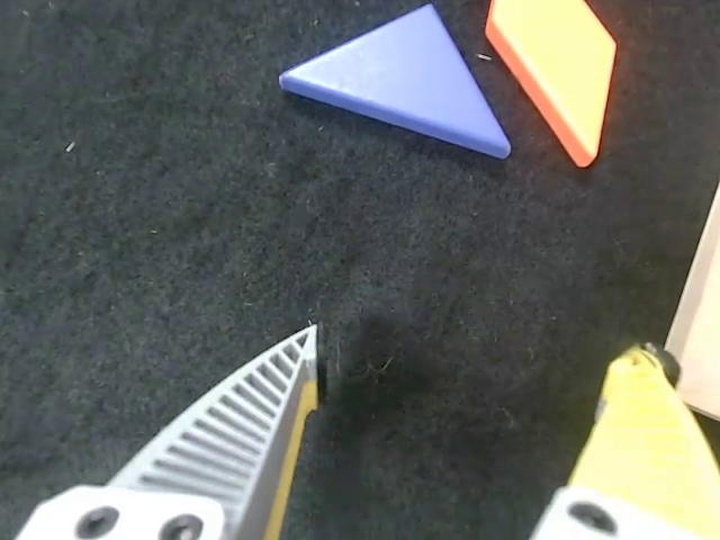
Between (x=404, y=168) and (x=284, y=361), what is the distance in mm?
64

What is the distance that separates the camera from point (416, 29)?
138 mm

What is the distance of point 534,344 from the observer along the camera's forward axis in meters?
0.14

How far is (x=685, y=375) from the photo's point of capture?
0.13 meters

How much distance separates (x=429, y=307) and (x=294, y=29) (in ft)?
0.29

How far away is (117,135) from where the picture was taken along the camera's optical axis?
14.8 cm

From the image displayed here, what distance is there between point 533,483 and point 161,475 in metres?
0.09

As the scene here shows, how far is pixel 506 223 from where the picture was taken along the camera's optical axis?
0.14 meters

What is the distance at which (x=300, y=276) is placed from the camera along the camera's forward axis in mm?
140

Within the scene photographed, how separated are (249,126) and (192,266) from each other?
4.3cm

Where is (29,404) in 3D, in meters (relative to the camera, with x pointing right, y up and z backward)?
(-0.086, -0.038, -0.139)

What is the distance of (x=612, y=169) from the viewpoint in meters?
0.14

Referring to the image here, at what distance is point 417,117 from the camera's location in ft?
0.45

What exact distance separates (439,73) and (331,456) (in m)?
0.10

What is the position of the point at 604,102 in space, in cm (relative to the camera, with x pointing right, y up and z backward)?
(6.7, 4.2, -13.4)

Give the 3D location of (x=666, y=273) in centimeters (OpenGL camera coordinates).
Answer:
(8.5, -0.3, -13.7)

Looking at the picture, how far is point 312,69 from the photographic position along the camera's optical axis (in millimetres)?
138

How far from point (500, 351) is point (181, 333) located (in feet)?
0.28
